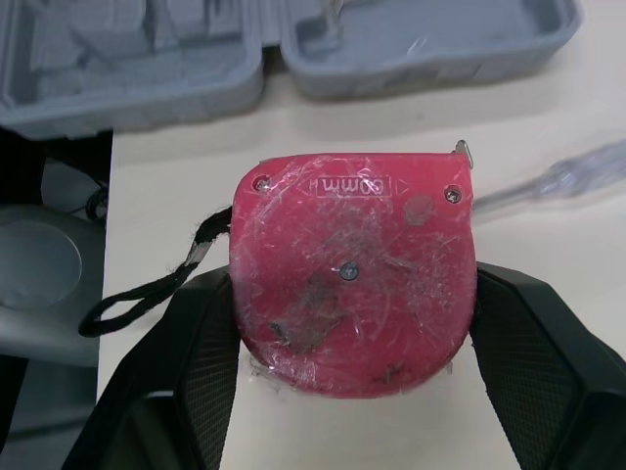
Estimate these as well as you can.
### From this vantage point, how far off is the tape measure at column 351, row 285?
around 3.3 inches

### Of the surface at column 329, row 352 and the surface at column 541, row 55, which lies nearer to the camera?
the surface at column 329, row 352

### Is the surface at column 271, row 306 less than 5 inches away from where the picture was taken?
yep

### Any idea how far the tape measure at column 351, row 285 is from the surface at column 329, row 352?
around 0.6 inches

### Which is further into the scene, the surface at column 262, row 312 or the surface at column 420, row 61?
the surface at column 420, row 61

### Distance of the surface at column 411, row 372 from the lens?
around 3.2 inches

